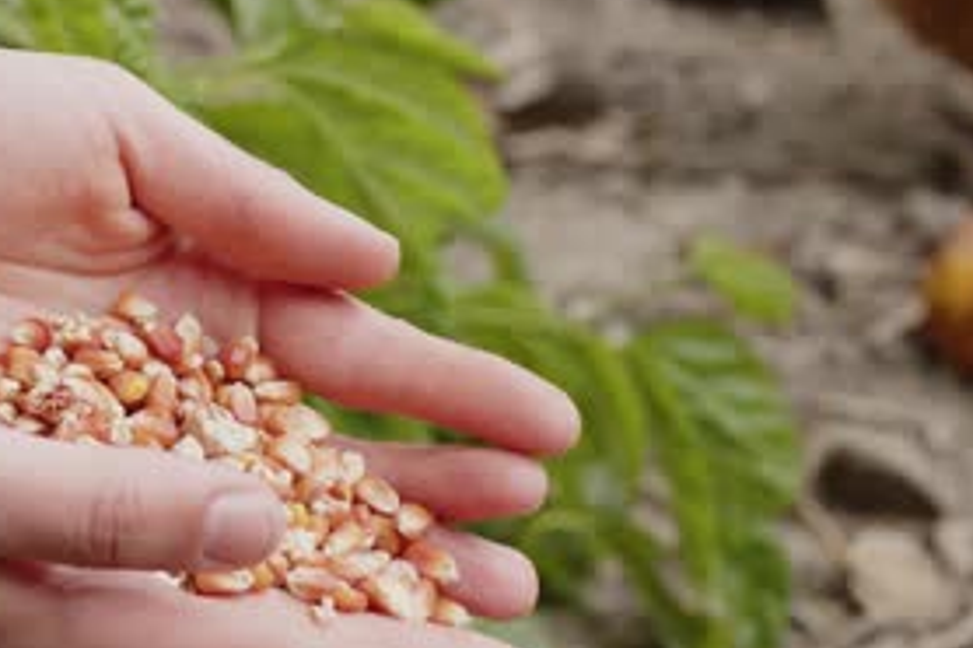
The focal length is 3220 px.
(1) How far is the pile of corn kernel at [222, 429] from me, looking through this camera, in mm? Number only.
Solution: 616
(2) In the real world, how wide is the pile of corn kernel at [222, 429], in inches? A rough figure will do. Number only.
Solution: 2
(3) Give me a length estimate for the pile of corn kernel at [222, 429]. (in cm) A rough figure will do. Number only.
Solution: 10
